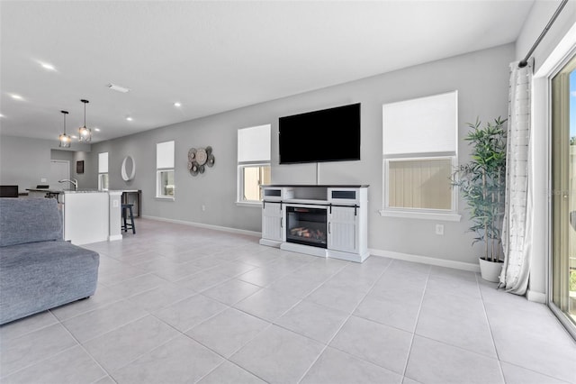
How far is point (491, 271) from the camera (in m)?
2.691
